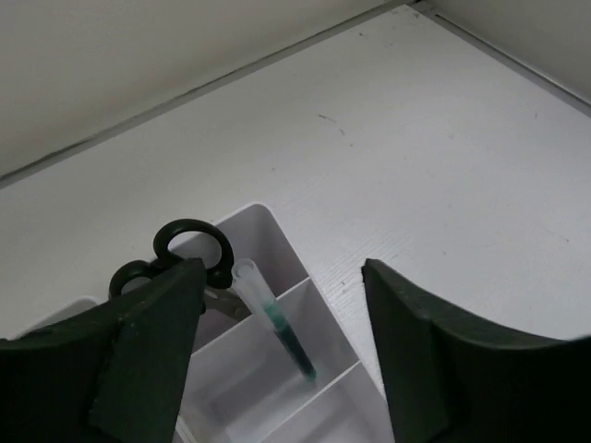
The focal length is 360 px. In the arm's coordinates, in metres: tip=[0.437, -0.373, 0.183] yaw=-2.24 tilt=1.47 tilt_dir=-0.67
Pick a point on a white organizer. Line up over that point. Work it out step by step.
White organizer: pixel (247, 394)
Spot straight below the gripper: (285, 320)
Error right in the image ≈ -0.030 m
Error up in the image ≈ -0.025 m
Image right, in the arm's axes = (cos(yaw), sin(yaw)) = (cos(-2.24), sin(-2.24)) = (-0.620, -0.784)
Image up, in the arm's axes = (-sin(yaw), cos(yaw)) = (0.784, -0.620)
Move = error right * image right + error up * image up = -0.030 * (-0.620, -0.784) + (-0.025) * (0.784, -0.620) = (-0.001, 0.039) m
Target = tip + move = (0.437, -0.373) + (-0.001, 0.039) = (0.436, -0.334) m
Length of the move = sqrt((-0.001)^2 + 0.039^2) = 0.039 m
Already lined up (within 0.02 m)? 0.039 >= 0.02, so no
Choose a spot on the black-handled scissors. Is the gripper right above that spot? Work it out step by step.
Black-handled scissors: pixel (220, 300)
Spot straight below the gripper: (285, 320)
Error right in the image ≈ -0.040 m
Error up in the image ≈ 0.014 m
Image right, in the arm's axes = (cos(yaw), sin(yaw)) = (cos(-2.24), sin(-2.24)) = (-0.620, -0.784)
Image up, in the arm's axes = (-sin(yaw), cos(yaw)) = (0.784, -0.620)
Move = error right * image right + error up * image up = -0.040 * (-0.620, -0.784) + 0.014 * (0.784, -0.620) = (0.036, 0.023) m
Target = tip + move = (0.437, -0.373) + (0.036, 0.023) = (0.473, -0.350) m
Length of the move = sqrt(0.036^2 + 0.023^2) = 0.043 m
Lined up (within 0.02 m)? 0.043 >= 0.02, so no
